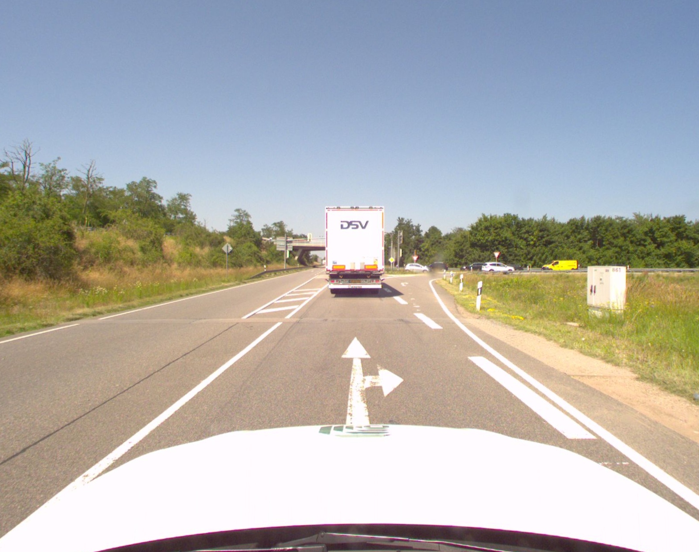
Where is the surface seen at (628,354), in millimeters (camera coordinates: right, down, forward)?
(4392, 1202, 6856)

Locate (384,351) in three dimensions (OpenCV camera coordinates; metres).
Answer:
(0.60, 1.26, 7.46)

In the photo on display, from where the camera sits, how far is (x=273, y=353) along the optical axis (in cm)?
733

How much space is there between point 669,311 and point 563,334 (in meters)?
3.41

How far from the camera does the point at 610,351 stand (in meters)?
7.21

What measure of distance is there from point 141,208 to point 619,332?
276ft

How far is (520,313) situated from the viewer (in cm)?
1339

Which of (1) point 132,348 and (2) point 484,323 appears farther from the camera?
(2) point 484,323

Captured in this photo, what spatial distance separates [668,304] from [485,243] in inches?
2689

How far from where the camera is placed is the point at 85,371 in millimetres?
6229

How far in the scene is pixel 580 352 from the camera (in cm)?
729

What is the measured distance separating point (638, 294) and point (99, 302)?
19.0m

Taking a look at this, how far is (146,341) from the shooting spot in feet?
27.9

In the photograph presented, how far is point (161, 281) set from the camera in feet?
85.7

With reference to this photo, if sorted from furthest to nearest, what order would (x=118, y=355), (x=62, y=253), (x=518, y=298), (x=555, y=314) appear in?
(x=62, y=253) > (x=518, y=298) > (x=555, y=314) > (x=118, y=355)

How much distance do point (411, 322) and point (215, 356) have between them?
216 inches

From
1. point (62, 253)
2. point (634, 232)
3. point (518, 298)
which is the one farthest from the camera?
point (634, 232)

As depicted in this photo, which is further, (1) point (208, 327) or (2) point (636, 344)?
(1) point (208, 327)

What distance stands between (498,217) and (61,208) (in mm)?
68589

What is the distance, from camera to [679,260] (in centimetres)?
7497

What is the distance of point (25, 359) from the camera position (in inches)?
279

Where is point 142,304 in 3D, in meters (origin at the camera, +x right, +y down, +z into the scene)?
(-7.79, 1.03, 16.30)

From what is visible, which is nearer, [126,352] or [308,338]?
[126,352]
